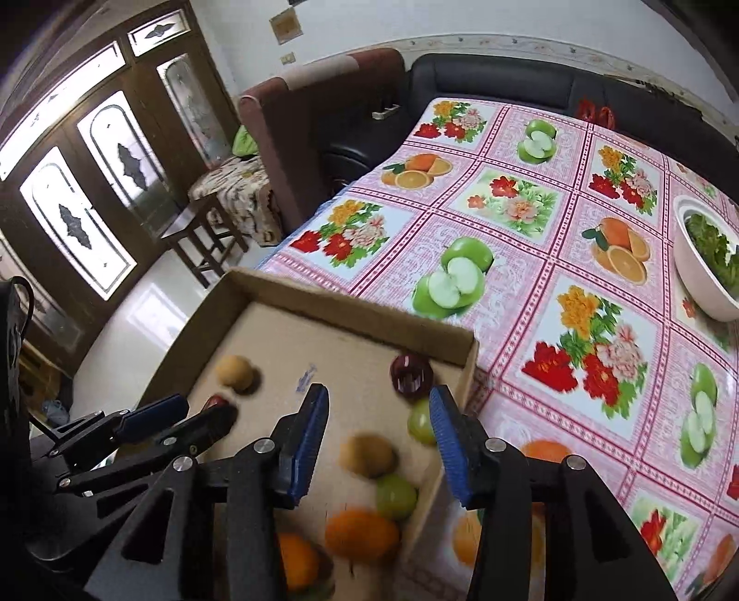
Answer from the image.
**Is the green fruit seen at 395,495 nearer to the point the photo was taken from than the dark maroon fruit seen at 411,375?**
Yes.

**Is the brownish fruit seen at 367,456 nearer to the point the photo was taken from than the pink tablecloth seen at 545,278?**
Yes.

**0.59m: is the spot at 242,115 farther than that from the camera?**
Yes.

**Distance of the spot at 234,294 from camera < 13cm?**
No.

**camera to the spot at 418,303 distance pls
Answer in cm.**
21.0cm.

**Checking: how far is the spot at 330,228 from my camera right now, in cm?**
28.2cm.

